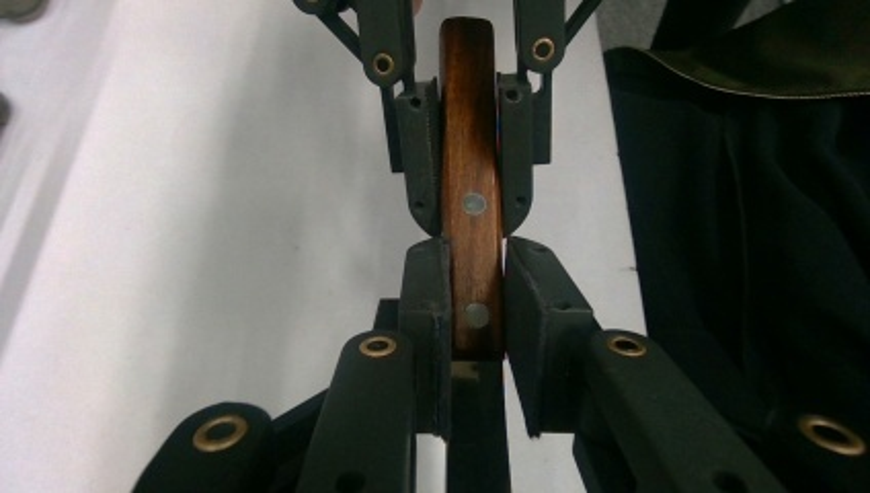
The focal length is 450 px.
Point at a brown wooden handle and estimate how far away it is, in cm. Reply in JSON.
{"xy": [468, 185], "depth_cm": 10.6}
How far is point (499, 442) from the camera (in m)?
0.08
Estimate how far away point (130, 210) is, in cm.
17.2
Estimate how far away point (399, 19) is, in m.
0.10
